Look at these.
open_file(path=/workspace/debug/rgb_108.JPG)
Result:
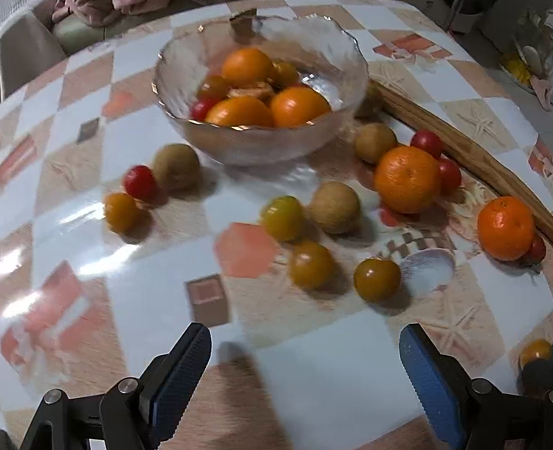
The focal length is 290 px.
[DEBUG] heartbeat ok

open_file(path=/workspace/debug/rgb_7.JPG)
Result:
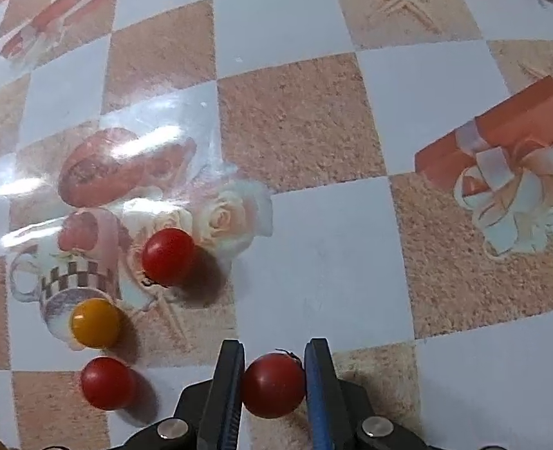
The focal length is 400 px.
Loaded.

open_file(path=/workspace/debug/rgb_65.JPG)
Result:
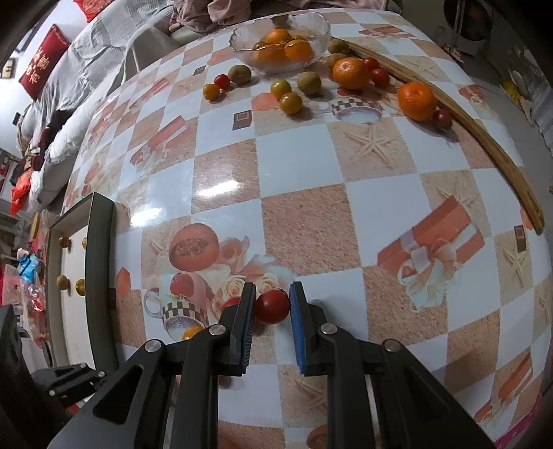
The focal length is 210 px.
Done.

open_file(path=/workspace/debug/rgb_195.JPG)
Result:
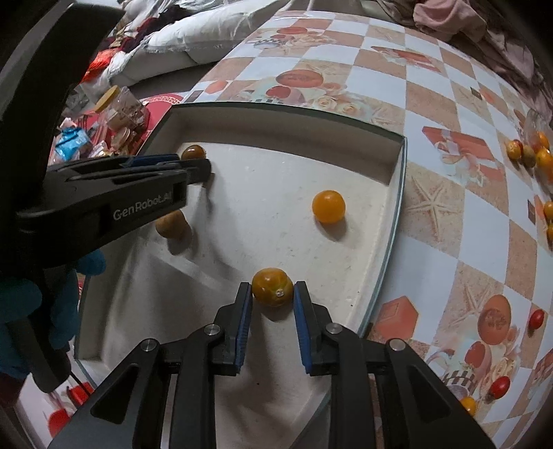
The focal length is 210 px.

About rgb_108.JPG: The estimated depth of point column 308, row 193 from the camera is sixteen centimetres.
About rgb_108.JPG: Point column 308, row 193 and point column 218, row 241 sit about six centimetres from each other.
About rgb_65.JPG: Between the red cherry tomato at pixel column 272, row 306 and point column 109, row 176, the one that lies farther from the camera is point column 109, row 176.
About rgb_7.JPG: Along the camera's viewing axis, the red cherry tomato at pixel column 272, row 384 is eleven centimetres out.
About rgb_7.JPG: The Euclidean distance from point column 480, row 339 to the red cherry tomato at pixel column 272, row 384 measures eight centimetres.
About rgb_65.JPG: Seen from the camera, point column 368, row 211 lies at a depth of fourteen centimetres.
